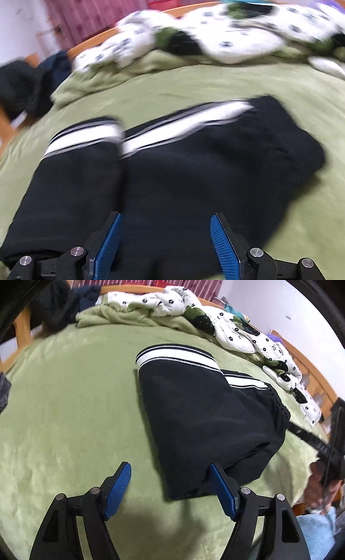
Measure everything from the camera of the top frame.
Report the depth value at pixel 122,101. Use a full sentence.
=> Measured from the camera, pixel 122,101 is 0.544 meters away.
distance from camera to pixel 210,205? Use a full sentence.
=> The distance from the camera to pixel 210,205 is 0.180 meters.
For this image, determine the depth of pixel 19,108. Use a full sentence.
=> The camera sees pixel 19,108 at a depth of 0.710 meters.
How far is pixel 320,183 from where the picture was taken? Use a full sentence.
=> Pixel 320,183 lies at roughly 0.171 meters from the camera.
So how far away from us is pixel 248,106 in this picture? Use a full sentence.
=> Seen from the camera, pixel 248,106 lies at a depth of 0.249 meters.
